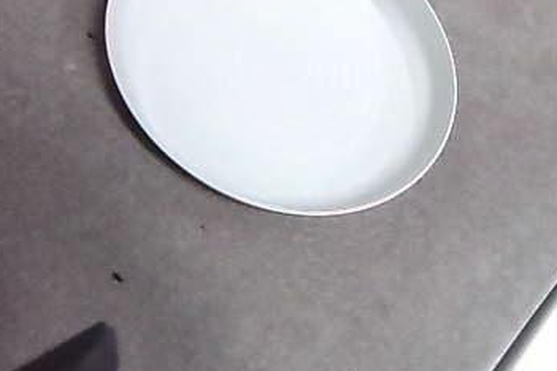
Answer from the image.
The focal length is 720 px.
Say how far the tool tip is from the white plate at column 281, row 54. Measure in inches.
11.1
